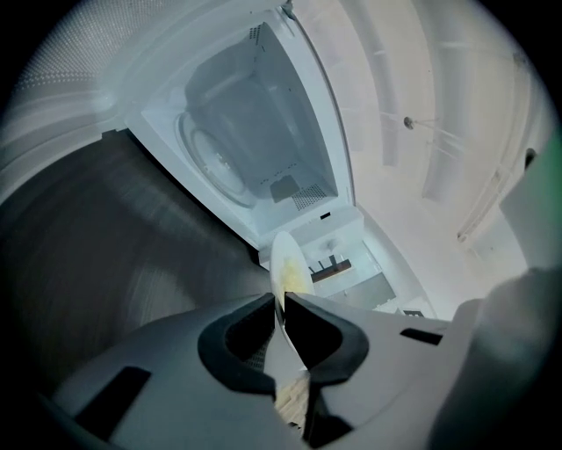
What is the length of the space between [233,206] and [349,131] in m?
4.87

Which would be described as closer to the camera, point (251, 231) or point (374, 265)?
point (251, 231)

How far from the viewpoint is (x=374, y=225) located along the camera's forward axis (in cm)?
275.2

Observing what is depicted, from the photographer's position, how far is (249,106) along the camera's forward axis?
29.3 centimetres

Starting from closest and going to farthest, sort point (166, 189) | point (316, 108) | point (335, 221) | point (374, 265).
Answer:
point (316, 108) < point (166, 189) < point (335, 221) < point (374, 265)

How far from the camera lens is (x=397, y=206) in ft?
7.96

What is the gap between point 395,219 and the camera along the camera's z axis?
2.32 meters

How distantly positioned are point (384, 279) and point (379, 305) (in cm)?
81.6

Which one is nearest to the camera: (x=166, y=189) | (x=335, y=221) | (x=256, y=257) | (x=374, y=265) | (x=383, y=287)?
(x=166, y=189)

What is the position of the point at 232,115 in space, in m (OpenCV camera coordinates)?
(-0.136, -0.323, 0.299)

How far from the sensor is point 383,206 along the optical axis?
2.64 m

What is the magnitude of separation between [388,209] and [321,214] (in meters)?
3.30

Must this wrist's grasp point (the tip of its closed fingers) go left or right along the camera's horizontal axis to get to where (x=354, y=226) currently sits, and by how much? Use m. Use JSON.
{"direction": "right", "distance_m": 0.153}

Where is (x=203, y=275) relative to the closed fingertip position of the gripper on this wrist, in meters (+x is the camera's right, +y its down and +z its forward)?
(-0.117, 0.013, 0.058)

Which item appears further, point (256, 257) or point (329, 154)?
point (256, 257)

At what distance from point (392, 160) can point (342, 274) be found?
3773mm

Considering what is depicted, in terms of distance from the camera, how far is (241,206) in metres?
0.27

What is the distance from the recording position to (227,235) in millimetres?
267

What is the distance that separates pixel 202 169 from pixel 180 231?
0.327ft

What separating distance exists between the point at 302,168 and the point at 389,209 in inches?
127.25

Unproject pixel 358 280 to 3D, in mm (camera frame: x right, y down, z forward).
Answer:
(2484, 1645, 3690)

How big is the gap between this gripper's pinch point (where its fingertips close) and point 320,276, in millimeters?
2610

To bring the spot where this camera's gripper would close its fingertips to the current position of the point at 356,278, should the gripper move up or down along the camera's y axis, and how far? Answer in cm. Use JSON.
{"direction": "down", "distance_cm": 152.8}

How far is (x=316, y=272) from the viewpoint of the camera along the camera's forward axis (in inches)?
94.19

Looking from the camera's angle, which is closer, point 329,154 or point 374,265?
point 329,154

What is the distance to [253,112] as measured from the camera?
30.7 centimetres

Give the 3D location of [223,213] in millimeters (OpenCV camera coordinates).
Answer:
(-101, -28, 226)
